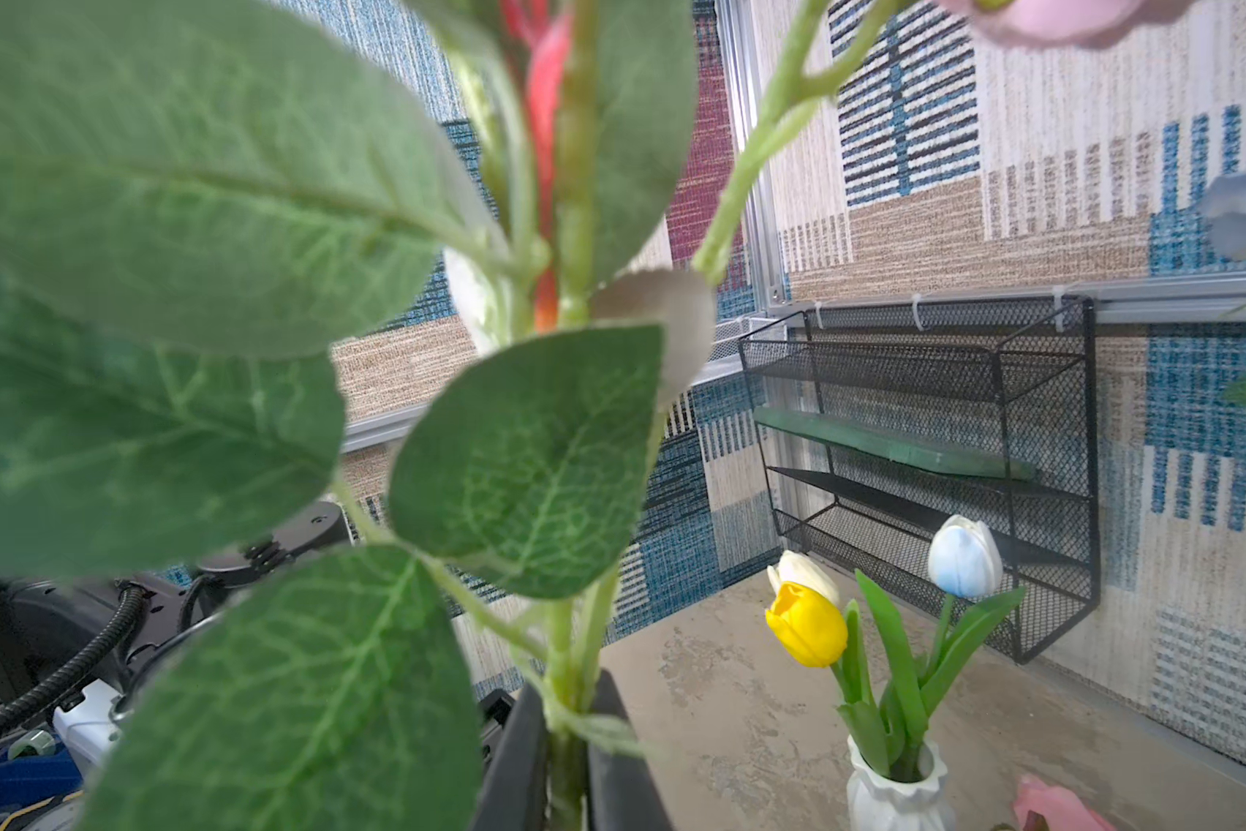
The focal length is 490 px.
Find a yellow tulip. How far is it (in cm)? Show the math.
Location: (803, 617)
Endpoints: (791, 655), (824, 597)
Size in pixels = √((824 − 791)² + (655 − 597)²) = 67 px
True size ≈ 3.4 cm
Depth = focal length × true size ÷ size in pixels = 490 × 3.4 ÷ 67 = 24.9 cm
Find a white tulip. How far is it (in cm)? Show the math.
Location: (964, 556)
Endpoints: (956, 595), (978, 521)
Size in pixels = √((978 − 956)² + (595 − 521)²) = 77 px
True size ≈ 4.3 cm
Depth = focal length × true size ÷ size in pixels = 490 × 4.3 ÷ 77 = 27.4 cm
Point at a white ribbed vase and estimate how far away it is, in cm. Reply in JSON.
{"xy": [900, 816], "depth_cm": 30.3}
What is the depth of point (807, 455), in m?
0.827
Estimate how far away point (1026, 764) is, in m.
0.468
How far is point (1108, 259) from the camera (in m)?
0.435
